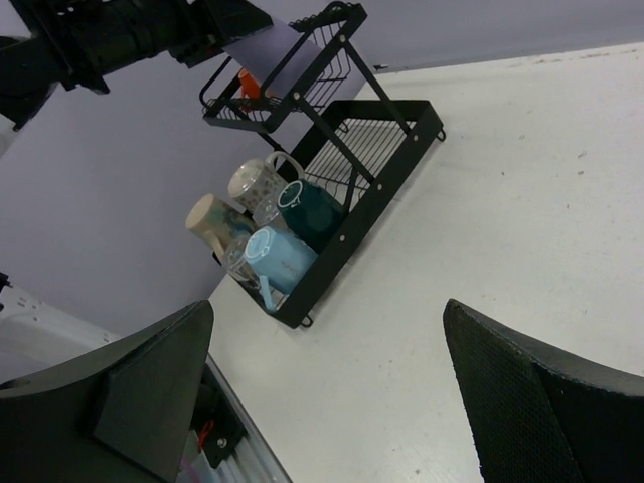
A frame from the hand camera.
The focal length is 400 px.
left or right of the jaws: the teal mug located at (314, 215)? left
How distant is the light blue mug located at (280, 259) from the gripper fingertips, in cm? 39.6
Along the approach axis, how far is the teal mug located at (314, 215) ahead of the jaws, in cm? 30.9
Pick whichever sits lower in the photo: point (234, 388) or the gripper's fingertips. point (234, 388)
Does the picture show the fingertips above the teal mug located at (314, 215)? no
